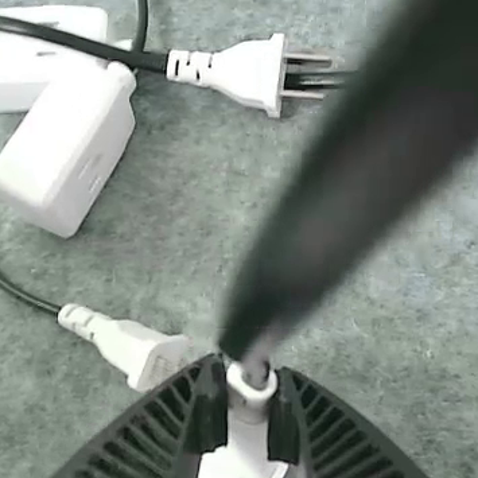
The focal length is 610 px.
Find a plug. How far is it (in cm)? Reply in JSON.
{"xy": [248, 70], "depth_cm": 19.9}
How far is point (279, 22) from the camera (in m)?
0.216
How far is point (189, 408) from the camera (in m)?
0.114
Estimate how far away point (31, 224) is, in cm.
21.1
